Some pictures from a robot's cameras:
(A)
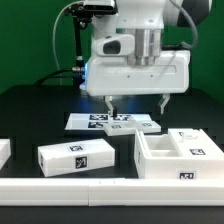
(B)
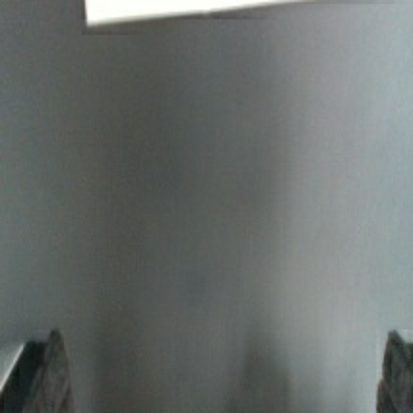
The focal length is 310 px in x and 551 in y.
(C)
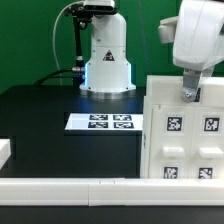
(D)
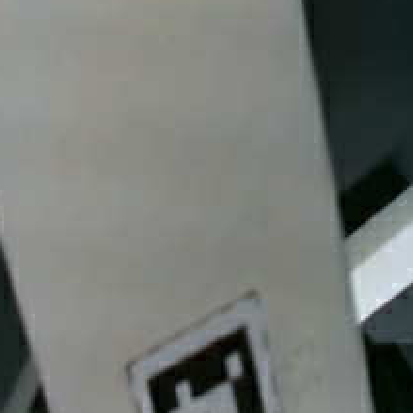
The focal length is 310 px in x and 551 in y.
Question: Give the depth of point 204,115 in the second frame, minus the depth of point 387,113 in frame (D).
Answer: -0.079 m

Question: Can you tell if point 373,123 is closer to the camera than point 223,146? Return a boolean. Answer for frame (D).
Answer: false

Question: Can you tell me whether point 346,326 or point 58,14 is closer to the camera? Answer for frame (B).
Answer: point 58,14

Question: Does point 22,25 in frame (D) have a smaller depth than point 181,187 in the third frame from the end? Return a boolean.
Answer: true

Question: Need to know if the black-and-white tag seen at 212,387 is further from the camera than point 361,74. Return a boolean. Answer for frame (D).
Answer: false

